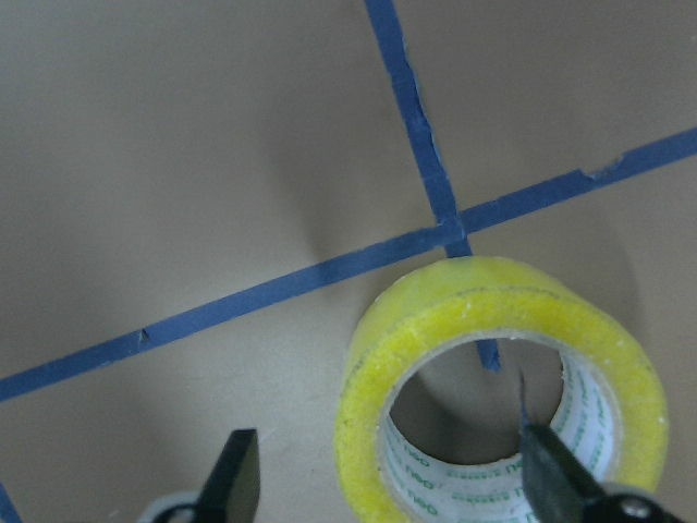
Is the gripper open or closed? The gripper is open, with a wide gap between its fingers.
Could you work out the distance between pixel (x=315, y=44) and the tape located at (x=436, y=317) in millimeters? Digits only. 110
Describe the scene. A roll of yellowish tape sits on a plain greyish-brown surface marked with strips of blue tape. The blue strips cross near the roll, and the roll's pale inner core has green printing on it. Two dark gripper fingers reach in from the bottom of the view.
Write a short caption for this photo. A gripper reaches toward a roll of yellow tape on a surface marked with blue lines.
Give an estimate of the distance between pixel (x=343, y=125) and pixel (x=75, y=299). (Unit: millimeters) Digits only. 133
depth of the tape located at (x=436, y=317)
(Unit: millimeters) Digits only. 161
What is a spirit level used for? A spirit level is used to check whether a surface is perfectly horizontal or vertical.
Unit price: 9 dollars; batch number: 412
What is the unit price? The unit price is 9 dollars.
